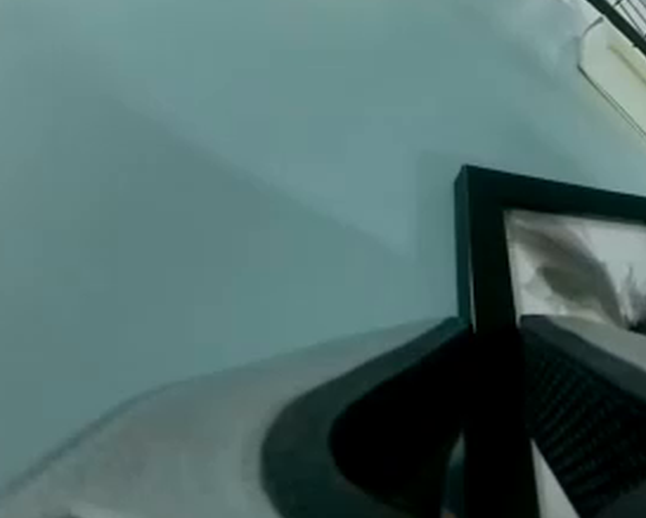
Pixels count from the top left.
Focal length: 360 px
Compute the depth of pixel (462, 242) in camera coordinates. 12.2 centimetres.
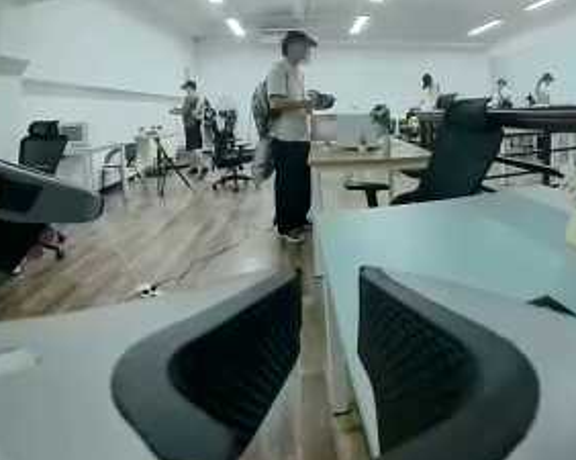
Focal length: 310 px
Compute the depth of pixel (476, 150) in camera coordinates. 118.3 centimetres.
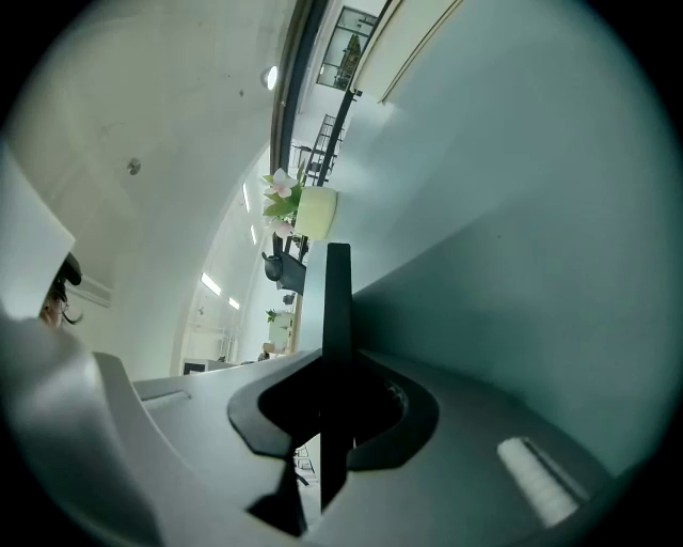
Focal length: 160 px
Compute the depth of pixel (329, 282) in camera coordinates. 9.9 centimetres.
